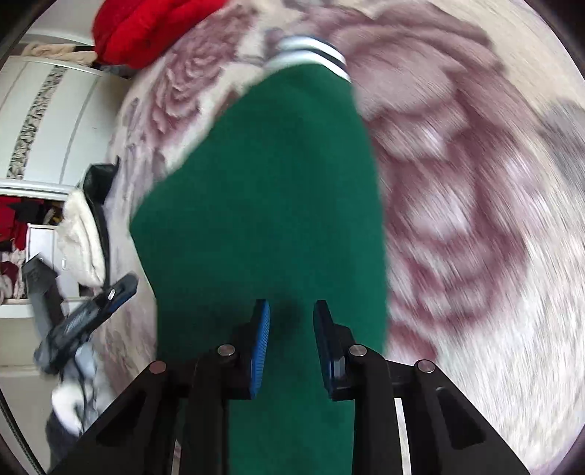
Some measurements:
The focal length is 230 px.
[request] Pixel (435, 359) — depth in centimeters?
[reply] 12.9cm
[request] I need to know which is nearer the camera, pixel (214, 360) or pixel (325, 293).
[reply] Pixel (214, 360)
[request] Report the depth difference of pixel (147, 153) with respect to pixel (340, 238). Give it in centimeters.
[reply] 22.7cm
